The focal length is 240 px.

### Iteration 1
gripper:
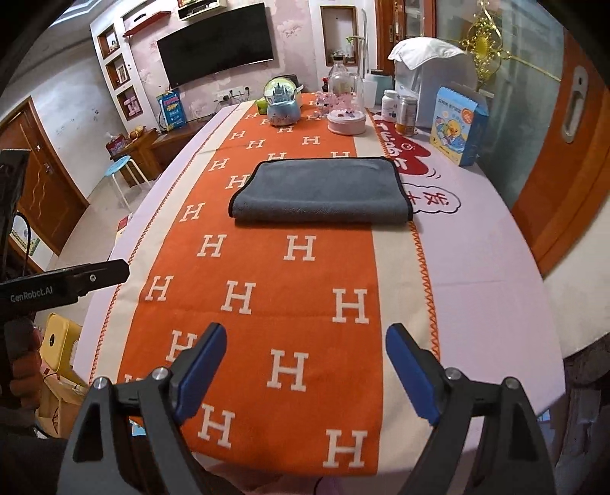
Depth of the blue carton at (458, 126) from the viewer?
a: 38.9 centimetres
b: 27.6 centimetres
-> a

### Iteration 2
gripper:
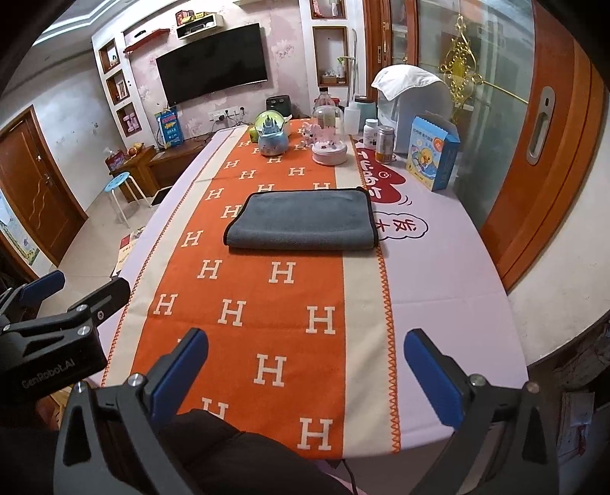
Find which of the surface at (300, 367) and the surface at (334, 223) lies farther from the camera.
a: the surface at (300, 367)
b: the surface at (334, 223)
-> b
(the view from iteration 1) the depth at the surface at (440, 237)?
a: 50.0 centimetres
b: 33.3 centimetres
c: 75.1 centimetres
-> b
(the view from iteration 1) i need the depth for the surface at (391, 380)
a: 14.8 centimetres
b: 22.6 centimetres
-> b
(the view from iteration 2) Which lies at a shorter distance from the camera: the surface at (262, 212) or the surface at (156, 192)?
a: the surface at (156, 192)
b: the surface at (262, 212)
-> b
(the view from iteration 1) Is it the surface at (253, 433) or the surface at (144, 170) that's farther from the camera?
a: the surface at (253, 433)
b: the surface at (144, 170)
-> b
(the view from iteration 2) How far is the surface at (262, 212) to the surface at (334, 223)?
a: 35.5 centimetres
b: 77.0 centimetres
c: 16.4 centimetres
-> c
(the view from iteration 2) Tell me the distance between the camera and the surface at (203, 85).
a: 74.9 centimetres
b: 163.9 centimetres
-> b
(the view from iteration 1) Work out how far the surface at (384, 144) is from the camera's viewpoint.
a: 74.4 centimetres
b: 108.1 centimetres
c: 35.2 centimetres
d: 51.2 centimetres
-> d
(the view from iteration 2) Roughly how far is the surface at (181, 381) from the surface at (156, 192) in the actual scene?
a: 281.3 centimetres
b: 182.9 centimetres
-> a
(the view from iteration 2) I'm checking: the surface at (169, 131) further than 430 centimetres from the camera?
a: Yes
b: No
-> b
